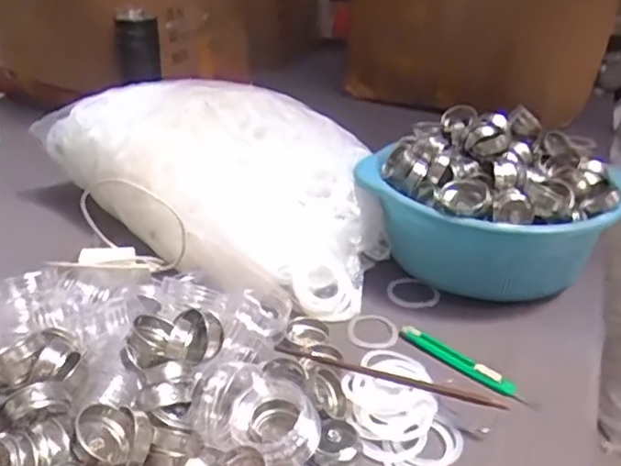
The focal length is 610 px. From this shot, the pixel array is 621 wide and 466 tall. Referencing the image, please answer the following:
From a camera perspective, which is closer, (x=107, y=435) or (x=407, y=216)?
(x=107, y=435)

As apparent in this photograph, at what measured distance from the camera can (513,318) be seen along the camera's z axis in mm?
668

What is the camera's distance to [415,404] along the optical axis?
0.51 meters

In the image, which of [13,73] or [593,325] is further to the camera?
[13,73]

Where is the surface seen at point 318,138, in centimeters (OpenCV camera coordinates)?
(1.0, -11.6, 74.9)

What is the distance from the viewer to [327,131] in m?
0.76

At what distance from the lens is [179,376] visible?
455 mm

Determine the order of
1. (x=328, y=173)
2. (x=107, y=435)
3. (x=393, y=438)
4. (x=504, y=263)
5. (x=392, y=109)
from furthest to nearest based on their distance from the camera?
(x=392, y=109) > (x=328, y=173) > (x=504, y=263) > (x=393, y=438) > (x=107, y=435)

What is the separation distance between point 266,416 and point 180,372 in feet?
0.29

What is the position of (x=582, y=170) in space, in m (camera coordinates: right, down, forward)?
(0.307, -0.071, 0.690)

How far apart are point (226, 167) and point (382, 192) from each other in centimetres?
17.7

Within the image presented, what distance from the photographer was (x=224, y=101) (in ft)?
2.57

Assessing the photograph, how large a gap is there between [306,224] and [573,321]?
311 millimetres

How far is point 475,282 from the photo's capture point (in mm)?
657

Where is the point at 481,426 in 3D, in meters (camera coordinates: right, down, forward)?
(0.144, 0.163, 0.517)

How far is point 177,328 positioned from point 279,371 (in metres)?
0.11

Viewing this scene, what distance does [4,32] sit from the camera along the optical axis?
1110mm

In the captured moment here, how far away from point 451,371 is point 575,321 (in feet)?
0.60

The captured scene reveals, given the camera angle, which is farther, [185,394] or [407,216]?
[407,216]

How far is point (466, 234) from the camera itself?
0.61m

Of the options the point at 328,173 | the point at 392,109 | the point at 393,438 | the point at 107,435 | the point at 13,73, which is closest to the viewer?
the point at 107,435

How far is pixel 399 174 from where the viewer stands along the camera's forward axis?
689 millimetres

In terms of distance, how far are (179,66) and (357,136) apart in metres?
0.52
